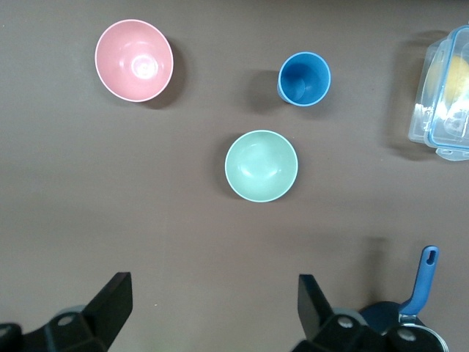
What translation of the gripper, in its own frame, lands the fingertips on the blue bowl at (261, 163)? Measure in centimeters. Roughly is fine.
right by 6, up by 4 and forward by 41
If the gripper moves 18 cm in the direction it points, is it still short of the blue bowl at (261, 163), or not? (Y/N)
Y
